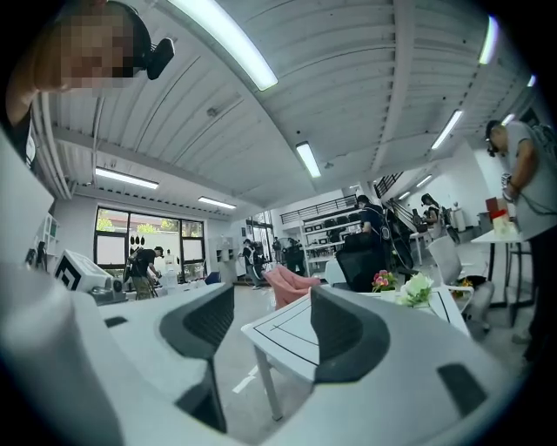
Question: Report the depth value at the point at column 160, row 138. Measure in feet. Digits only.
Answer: 4.6

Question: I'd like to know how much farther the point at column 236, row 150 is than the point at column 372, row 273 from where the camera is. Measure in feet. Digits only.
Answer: 3.4

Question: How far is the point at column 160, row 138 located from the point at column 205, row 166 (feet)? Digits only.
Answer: 3.3

